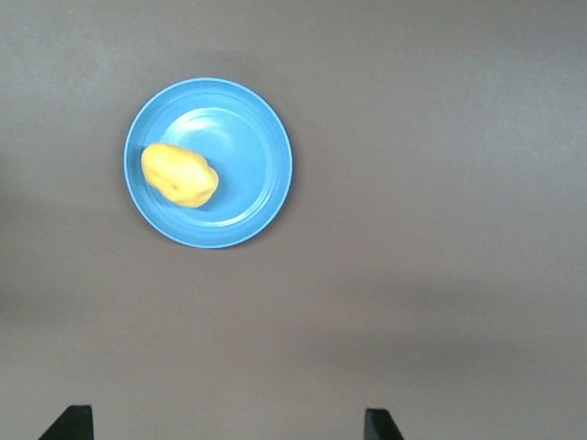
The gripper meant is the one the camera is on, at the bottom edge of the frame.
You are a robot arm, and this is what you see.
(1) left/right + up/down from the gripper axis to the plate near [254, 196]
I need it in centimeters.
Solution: Right 0.4 centimeters and up 8.0 centimeters.
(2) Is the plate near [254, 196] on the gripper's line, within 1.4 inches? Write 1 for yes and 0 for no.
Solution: 0
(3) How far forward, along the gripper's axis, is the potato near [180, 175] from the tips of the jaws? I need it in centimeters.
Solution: 36.3 centimeters.
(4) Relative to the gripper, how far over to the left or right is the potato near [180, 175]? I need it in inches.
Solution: Left 3.0 inches.
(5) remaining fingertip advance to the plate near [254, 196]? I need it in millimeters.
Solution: 415 millimeters.
